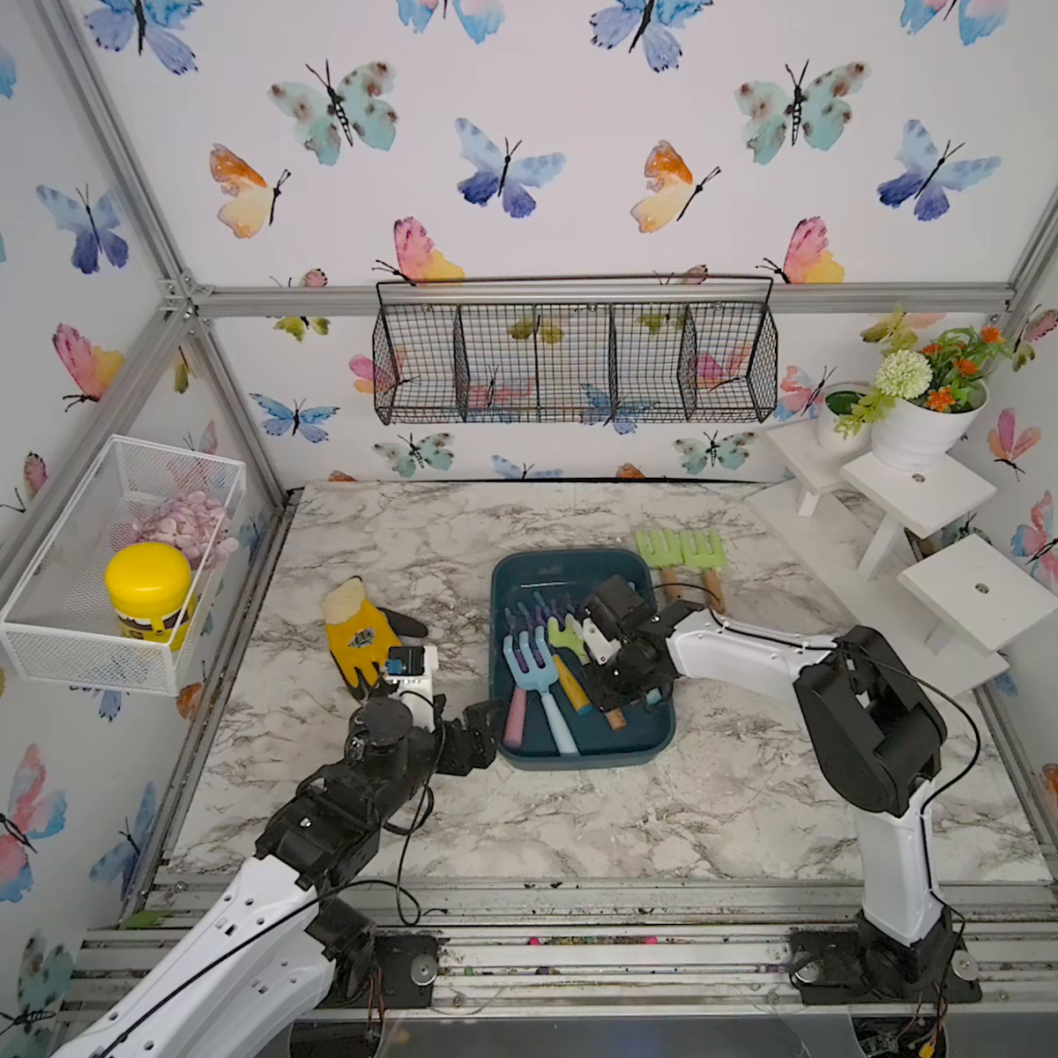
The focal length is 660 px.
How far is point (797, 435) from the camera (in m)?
1.101
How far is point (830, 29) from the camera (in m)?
0.743
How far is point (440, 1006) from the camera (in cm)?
73.8
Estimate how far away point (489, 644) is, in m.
0.954
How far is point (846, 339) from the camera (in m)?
1.039
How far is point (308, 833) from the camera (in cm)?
56.7
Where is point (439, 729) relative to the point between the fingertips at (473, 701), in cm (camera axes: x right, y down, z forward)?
-2.1, 0.7, -10.5
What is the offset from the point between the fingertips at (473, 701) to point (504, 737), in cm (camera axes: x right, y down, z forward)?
2.9, 7.3, 11.0
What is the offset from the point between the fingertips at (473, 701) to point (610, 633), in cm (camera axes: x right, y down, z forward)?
16.6, -8.2, 0.2
